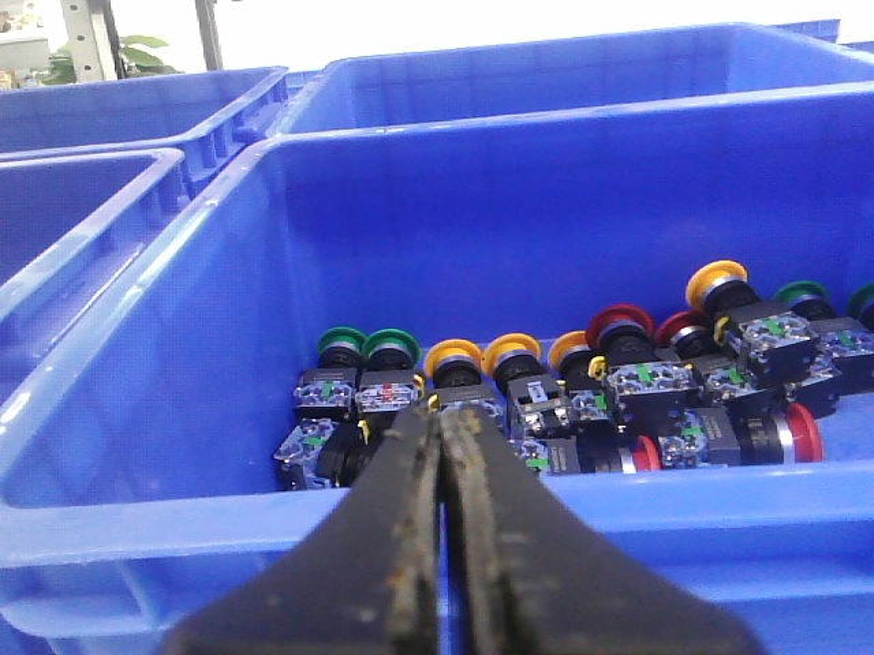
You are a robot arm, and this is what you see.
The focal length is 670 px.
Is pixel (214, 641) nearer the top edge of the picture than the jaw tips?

No

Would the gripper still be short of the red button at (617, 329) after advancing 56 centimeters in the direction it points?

No

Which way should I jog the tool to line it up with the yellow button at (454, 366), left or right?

Right

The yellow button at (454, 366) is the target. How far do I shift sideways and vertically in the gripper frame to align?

Right 1.4 centimeters / down 10.6 centimeters

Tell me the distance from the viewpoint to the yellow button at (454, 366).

40.3 centimeters

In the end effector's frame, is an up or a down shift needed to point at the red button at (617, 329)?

Down

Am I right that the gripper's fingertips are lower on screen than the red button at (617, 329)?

Yes

